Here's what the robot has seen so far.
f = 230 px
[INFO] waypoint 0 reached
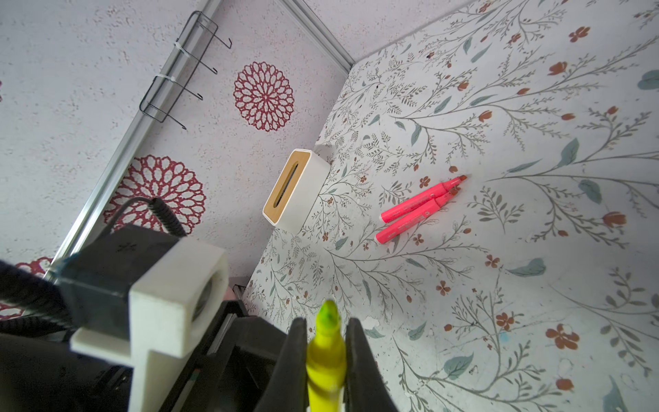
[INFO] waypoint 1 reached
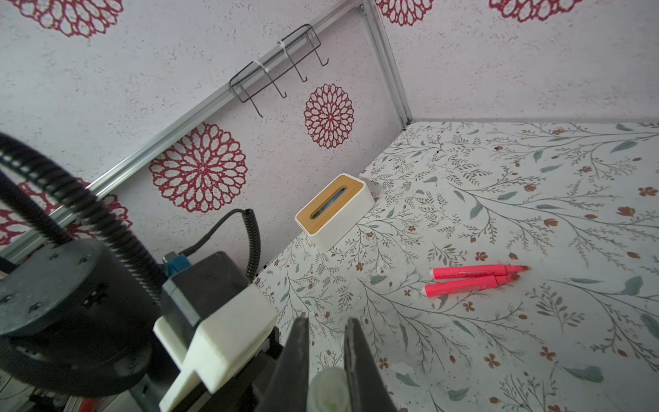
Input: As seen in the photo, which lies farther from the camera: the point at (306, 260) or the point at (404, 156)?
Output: The point at (404, 156)
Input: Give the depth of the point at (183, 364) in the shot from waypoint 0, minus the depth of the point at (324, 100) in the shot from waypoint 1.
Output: -21.3 inches
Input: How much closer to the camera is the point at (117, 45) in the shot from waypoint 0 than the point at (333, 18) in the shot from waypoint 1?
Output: 4.4 inches
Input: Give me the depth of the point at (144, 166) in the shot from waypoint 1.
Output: 19.8 inches
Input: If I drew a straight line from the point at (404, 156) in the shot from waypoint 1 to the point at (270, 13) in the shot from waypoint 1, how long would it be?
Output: 18.5 inches
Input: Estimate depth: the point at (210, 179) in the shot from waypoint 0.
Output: 24.0 inches
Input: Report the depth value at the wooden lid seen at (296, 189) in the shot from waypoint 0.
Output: 19.8 inches
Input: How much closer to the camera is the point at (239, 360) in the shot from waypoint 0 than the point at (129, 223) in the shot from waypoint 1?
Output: 15.1 inches
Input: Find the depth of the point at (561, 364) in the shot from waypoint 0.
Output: 6.6 inches
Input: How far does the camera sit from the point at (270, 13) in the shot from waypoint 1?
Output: 21.4 inches
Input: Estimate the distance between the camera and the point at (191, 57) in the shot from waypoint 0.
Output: 20.6 inches
